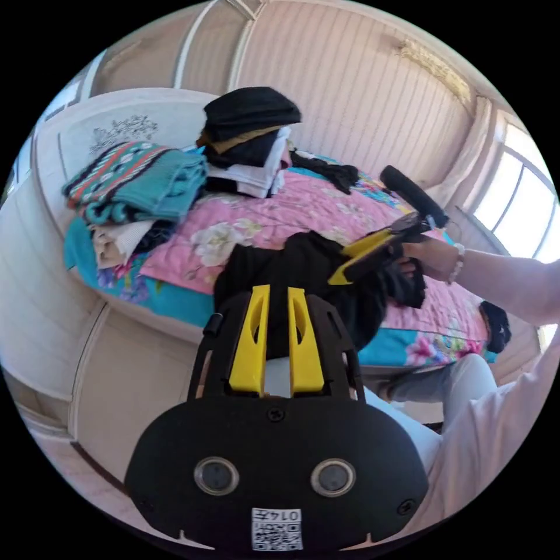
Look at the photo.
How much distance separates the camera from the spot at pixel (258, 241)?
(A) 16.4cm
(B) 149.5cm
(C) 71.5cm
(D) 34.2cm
(D)
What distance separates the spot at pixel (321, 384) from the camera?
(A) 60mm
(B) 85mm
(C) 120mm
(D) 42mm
(A)
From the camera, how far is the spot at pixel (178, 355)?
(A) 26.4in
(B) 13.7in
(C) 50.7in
(A)
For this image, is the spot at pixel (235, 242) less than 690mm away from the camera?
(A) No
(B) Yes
(B)
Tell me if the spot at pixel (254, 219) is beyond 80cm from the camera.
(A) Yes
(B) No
(B)
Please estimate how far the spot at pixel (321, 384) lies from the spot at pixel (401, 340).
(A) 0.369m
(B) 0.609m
(A)
